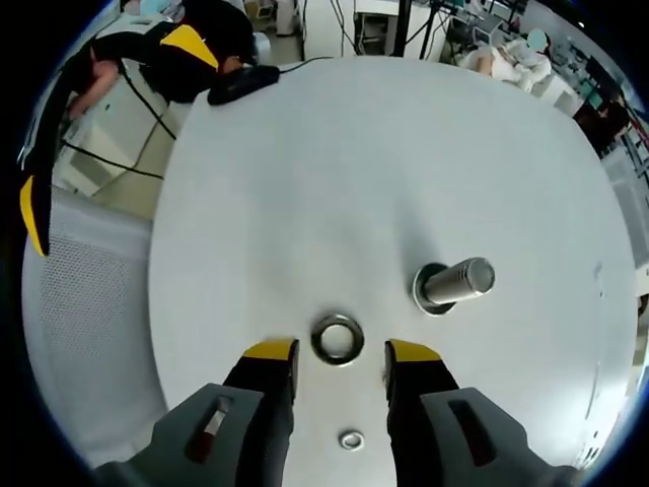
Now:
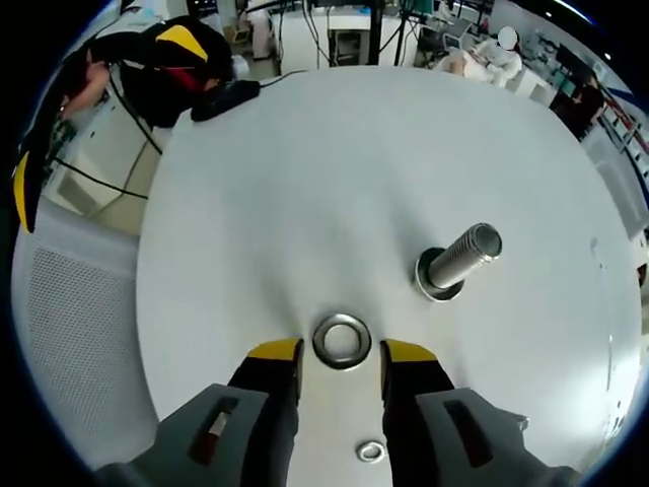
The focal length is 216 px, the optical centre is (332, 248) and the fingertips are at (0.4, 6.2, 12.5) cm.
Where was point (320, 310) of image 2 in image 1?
[319, 311]
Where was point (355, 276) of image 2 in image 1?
[356, 281]
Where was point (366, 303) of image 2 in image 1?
[363, 308]
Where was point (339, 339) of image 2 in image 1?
[336, 337]
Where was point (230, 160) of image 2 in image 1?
[246, 152]
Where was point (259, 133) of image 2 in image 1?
[276, 124]
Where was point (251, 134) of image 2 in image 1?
[269, 125]
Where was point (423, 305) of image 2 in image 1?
[416, 317]
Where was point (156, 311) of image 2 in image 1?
[166, 299]
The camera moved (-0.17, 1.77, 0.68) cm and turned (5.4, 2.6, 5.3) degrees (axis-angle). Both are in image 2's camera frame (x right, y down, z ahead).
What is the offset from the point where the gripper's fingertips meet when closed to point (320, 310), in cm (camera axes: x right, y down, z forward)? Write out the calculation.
In image 1: (319, 311)
Lens distortion: small
Without the rotation = (319, 311) rotated by (-5.4, -2.6, -5.3) degrees = (316, 335)
Shift in y = 335 - 310 = 25 px
Pixels from centre = 335 - 248 = 87 px
Depth = (focal length * move down - pixels from centre * move ahead) / shift = (216 * 1.77 - 87 * 0.68) / 25 = (382.32 - 59.16) / 25 = 323.16 / 25 = 12.9 cm
Right of the camera = (x - centre x) * depth / focal length = (320 - 332) * 12.9 / 216 = -0.7 cm
Down from the camera = (y - centre y) * depth / focal length = (310 - 248) * 12.9 / 216 = 3.7 cm
From the fingertips = (right, down, depth) - fingertips = (-0.7, 3.7, 12.9) - (0.4, 6.2, 12.5) = (-1.1, -2.5, 0.4) cm
Would the fingertips close on that exact spot? no
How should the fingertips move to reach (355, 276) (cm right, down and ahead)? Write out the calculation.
In image 1: (356, 281)
Lens distortion: small
Without the rotation = (356, 281) rotated by (-5.4, -2.6, -5.3) degrees = (350, 300)
Shift in y = 300 - 276 = 24 px
Pixels from centre = 300 - 248 = 52 px
Depth = (focal length * move down - pixels from centre * move ahead) / shift = (216 * 1.77 - 52 * 0.68) / 24 = (382.32 - 35.36) / 24 = 346.96 / 24 = 14.5 cm
Right of the camera = (x - centre x) * depth / focal length = (355 - 332) * 14.5 / 216 = 1.5 cm
Down from the camera = (y - centre y) * depth / focal length = (276 - 248) * 14.5 / 216 = 1.9 cm
From the fingertips = (right, down, depth) - fingertips = (1.5, 1.9, 14.5) - (0.4, 6.2, 12.5) = (1.1, -4.3, 2.0) cm
Would the fingertips close on that exact spot? no
